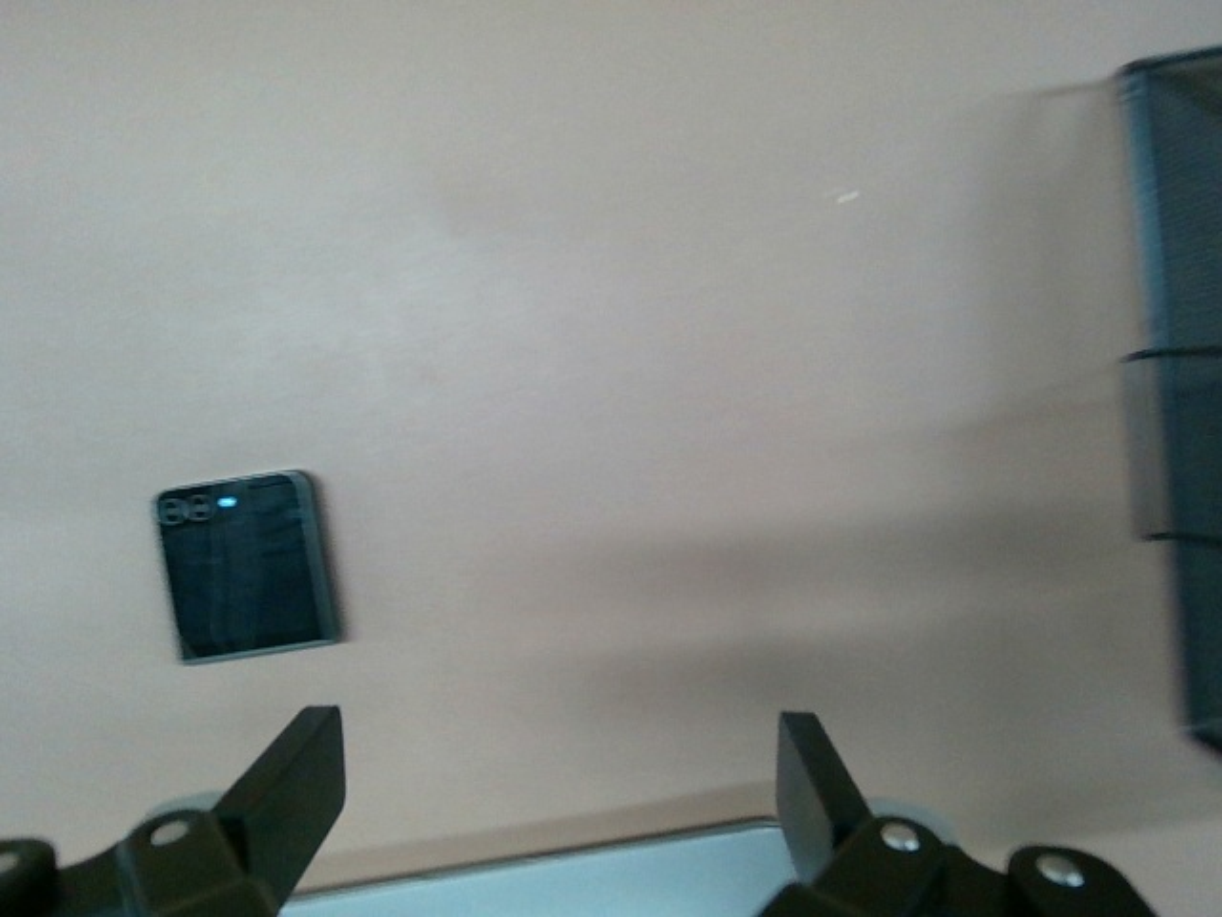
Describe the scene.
A pale, plain surface fills most of the view, with a small dark phone-like device lying on the left and part of a dark mesh container at the right edge. Two black gripper fingers reach in from the bottom, with a light blue-grey flat object partly visible between them. The image is somewhat blurry.
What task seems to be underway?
The open gripper may be about to pick something up, but the exact task isn't clear.
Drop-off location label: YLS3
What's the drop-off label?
The drop-off label is YLS3.
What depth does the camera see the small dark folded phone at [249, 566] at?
35.3 centimeters.
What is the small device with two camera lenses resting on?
It is resting on the pale, plain surface.
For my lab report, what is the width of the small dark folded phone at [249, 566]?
8.0 centimeters.
